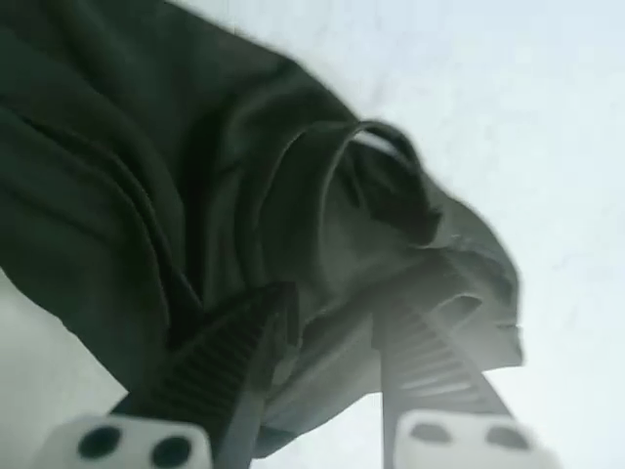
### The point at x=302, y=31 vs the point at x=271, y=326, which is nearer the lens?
point at x=271, y=326

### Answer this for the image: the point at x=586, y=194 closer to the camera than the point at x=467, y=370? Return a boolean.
false

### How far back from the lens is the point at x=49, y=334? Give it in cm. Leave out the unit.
16.2

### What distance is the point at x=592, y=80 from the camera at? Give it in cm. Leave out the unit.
18.4

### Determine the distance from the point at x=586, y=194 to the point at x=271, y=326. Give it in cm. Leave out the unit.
14.8

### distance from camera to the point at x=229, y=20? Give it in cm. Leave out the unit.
16.4

